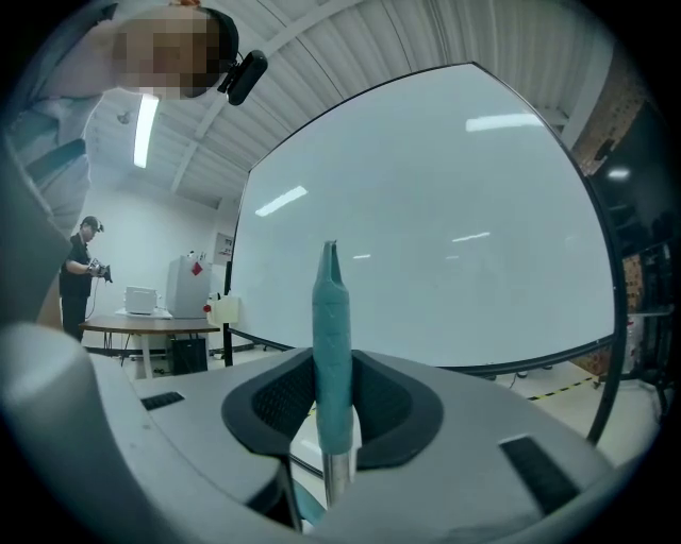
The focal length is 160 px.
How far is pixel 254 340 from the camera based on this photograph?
1.646 feet

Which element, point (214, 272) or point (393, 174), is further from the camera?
point (214, 272)

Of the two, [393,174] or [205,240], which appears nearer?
[393,174]

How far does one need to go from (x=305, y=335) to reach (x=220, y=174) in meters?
2.821

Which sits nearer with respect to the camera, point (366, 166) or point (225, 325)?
point (366, 166)

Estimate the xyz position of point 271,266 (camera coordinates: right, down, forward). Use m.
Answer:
(-0.208, -0.014, 0.493)

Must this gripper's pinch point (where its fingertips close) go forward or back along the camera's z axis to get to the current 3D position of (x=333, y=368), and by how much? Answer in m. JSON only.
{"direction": "back", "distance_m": 0.028}

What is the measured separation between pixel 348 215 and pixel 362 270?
13.7 cm

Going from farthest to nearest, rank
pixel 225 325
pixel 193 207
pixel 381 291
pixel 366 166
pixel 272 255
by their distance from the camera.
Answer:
pixel 193 207, pixel 225 325, pixel 272 255, pixel 366 166, pixel 381 291

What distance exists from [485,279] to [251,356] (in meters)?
2.959

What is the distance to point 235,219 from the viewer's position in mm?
2689

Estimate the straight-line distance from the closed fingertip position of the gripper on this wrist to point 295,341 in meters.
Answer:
0.340

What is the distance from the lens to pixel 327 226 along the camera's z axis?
1.291 ft

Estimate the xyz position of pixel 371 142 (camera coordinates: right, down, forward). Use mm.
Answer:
(94, -342, 355)

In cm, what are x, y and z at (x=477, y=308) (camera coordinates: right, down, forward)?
(22.8, 6.2, 20.7)

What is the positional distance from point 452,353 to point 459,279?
12.4 centimetres

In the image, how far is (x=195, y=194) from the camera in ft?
7.053

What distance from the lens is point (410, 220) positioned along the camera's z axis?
0.287 metres

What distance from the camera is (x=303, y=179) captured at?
0.474m

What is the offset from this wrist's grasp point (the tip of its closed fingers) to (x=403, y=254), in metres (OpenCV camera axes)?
(0.133, -0.083, 0.180)

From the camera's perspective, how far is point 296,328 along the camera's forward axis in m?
0.405

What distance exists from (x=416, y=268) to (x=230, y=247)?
3.149 meters

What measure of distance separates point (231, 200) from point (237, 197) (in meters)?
0.192

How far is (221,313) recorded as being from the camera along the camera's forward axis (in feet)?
1.659

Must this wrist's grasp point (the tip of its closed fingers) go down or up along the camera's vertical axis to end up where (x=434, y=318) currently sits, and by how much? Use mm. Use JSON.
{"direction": "down", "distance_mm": 29}

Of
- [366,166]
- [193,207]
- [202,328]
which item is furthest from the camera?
[193,207]

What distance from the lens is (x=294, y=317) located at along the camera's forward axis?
1.359ft
